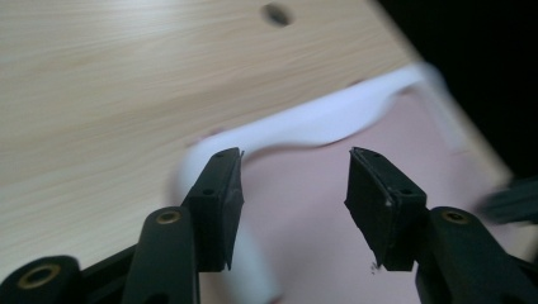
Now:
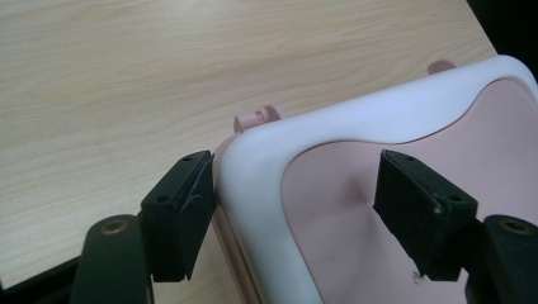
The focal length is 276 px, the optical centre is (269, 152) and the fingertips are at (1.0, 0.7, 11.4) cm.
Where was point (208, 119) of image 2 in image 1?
[170, 149]
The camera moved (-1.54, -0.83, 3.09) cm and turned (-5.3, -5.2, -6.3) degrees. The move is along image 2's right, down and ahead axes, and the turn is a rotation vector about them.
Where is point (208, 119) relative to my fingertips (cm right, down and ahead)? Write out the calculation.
In image 1: (170, 149)
Lens distortion: small
With the camera's turn undone = (170, 149) rotated by (5.3, 5.2, 6.3) degrees = (199, 115)
Parallax in x = 199 - 208 = -9 px, too small to triangulate
Estimated depth ~ 26.2 cm
Right of the camera = (x - centre x) * depth / focal length = (208 - 269) * 26.2 / 276 = -5.8 cm
Down from the camera = (y - centre y) * depth / focal length = (119 - 152) * 26.2 / 276 = -3.1 cm
From the fingertips = (right, down, depth) - fingertips = (-5.8, -3.1, 26.2) - (1.0, 0.7, 11.4) = (-6.8, -3.8, 14.8) cm
Would closing now pinch that exact spot? no
